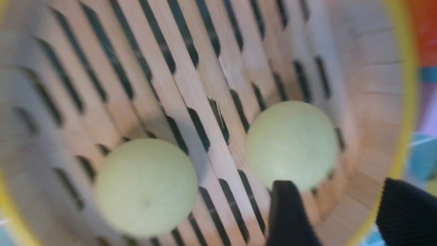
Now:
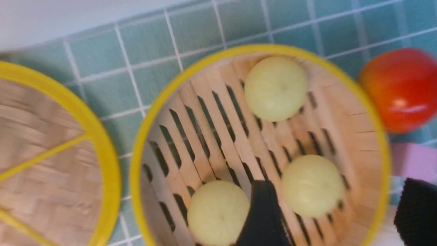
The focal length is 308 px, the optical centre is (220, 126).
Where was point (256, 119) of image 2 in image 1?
[211, 36]
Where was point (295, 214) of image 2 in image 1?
[264, 183]
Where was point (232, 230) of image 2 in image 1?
[164, 215]
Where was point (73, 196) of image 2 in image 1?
out of view
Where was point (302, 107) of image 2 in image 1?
[287, 18]
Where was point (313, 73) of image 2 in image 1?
out of view
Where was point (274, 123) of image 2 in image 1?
[240, 44]
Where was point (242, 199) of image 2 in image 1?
[183, 166]
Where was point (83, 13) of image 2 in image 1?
out of view
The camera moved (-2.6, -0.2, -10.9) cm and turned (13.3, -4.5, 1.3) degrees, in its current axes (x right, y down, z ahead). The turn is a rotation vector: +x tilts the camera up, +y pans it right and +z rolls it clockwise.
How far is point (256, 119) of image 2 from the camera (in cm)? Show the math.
Match in image 1: (211, 36)
Lens distortion: small
Corrected for the turn = (211, 36) rotated by (-13.3, 4.5, -1.3) degrees = (234, 110)
Parallax in x = 234 - 256 = -22 px
Pixels from centre = 234 - 220 = 14 px
Depth = (focal length × move right - pixels from centre × move ahead) / parallax = (308 × (-2.6) - 14 × (-10.9)) / (-22) = (-800.8 - (-152.6)) / (-22) = -648.2 / (-22) = 29.5 cm
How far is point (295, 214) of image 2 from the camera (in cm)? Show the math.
Match in image 1: (264, 183)
Lens distortion: small
Corrected for the turn = (264, 183) rotated by (-13.3, 4.5, -1.3) degrees = (296, 262)
Parallax in y = 262 - 214 = 48 px
Pixels from centre = 262 - 126 = 136 px
Depth = (focal length × move down - pixels from centre × move ahead) / parallax = (308 × (-0.2) - 136 × (-10.9)) / 48 = (-61.6 - (-1482.4)) / 48 = 1420.8 / 48 = 29.6 cm
